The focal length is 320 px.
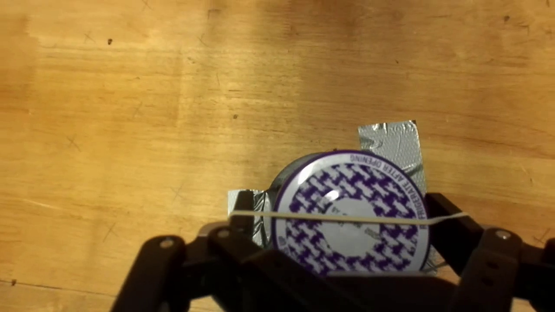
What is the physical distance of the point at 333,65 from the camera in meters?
0.28

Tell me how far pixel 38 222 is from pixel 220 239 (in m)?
0.26

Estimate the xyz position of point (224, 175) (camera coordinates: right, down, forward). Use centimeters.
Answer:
(-4.7, 1.5, 27.6)

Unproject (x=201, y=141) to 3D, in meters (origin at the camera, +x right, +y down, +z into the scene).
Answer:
(-0.068, -0.015, 0.281)

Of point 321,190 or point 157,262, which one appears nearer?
point 157,262

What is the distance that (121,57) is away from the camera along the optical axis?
11.72 inches

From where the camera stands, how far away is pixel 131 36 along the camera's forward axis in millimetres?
299

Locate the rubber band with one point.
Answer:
(347, 217)

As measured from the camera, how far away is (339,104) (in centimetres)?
27.6

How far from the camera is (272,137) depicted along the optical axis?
0.28 m

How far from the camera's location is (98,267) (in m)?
0.27

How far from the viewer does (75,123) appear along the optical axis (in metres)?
0.29

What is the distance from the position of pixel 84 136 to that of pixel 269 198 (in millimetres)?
180

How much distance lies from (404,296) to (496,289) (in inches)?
0.88

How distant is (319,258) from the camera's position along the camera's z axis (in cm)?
12.7

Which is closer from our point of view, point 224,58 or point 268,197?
point 268,197

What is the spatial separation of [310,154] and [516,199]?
0.17 m

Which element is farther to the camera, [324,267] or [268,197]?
[268,197]
